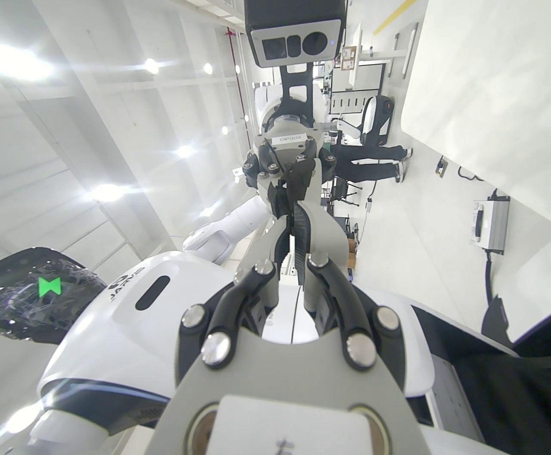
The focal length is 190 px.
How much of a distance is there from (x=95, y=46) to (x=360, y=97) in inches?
165.54

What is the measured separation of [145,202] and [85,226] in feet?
3.00

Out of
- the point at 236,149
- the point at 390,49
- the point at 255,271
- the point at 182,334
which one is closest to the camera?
the point at 182,334

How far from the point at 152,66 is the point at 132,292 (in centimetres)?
493.4

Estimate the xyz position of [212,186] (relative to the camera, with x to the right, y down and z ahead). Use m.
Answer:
(-2.202, -0.715, 5.311)

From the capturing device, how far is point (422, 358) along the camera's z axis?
264 mm

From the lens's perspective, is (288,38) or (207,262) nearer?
(288,38)

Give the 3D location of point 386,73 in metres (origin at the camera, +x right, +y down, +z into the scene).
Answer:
(1.430, -2.112, 2.916)

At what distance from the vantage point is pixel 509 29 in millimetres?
235

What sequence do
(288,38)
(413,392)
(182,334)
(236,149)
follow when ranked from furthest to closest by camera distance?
(236,149) → (413,392) → (288,38) → (182,334)

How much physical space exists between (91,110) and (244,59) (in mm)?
4581

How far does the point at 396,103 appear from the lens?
98.00 inches

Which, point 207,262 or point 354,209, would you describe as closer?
point 207,262

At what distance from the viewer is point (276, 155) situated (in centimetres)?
17.6

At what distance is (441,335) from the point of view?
1.415 ft

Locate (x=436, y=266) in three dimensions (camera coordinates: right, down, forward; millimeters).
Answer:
(1116, 413, 1480)

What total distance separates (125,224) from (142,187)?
77.6cm

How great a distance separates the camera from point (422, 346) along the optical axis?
0.904 ft

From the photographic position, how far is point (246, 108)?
6237 millimetres

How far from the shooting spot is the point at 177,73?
4.10m

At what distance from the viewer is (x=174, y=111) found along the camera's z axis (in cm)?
409.2

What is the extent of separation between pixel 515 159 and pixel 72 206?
4569 millimetres

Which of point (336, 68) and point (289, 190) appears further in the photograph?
point (336, 68)
